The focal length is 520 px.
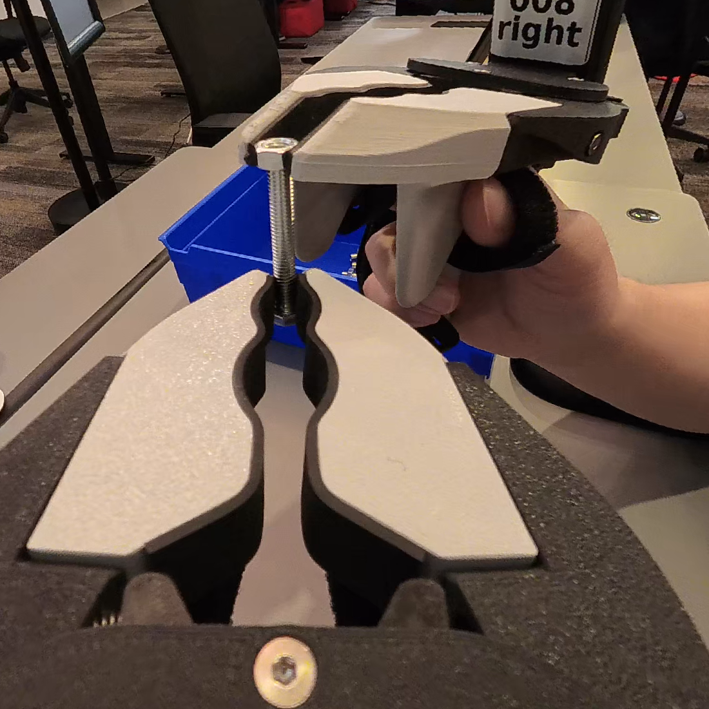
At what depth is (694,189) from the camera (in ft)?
7.253

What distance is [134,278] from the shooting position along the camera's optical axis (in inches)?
22.25

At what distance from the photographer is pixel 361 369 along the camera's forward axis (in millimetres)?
95

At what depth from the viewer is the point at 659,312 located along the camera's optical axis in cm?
29.1

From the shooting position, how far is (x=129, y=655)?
51 millimetres

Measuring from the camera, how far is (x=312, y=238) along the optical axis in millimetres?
173

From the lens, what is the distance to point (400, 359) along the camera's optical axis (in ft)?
0.325

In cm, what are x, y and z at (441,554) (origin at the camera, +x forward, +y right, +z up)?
(6.8, 1.0, -2.4)

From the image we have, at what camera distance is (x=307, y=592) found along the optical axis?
33.1 cm

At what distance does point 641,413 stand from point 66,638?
1.141ft

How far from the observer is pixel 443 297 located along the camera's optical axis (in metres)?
0.196

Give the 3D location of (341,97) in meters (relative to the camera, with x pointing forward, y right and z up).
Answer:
(0.132, -0.004, 0.069)

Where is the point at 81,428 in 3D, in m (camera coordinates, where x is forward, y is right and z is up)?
(0.077, -0.043, -0.011)

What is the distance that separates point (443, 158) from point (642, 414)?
0.273 metres
